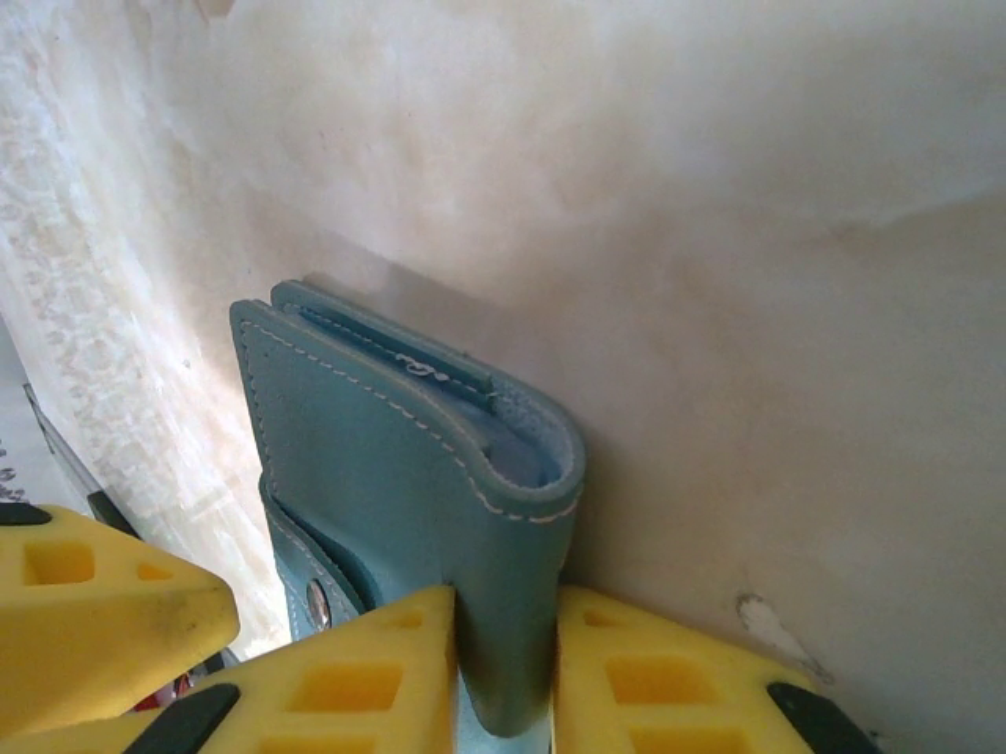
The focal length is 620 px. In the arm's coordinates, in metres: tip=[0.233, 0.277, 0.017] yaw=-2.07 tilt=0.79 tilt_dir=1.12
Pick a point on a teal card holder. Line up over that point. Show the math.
Teal card holder: pixel (392, 473)
Going straight down, the gripper lands at: (542, 589)
Offset right in the picture ≈ -0.015 m
Offset up in the picture ≈ 0.023 m
Picture right, in the arm's axes = (cos(yaw), sin(yaw)) = (cos(-2.07), sin(-2.07)) = (-0.479, -0.878)
Picture up, in the arm's axes = (-sin(yaw), cos(yaw)) = (0.878, -0.479)
Move = offset right · picture right + offset up · picture up = -0.015 · (-0.479, -0.878) + 0.023 · (0.878, -0.479) = (0.027, 0.002) m
Target = tip + move = (0.233, 0.277) + (0.027, 0.002) = (0.260, 0.279) m
Distance to move = √(0.027² + 0.002²) = 0.027 m
Lined up before moving (within 0.02 m)? 0.027 ≥ 0.02, so no
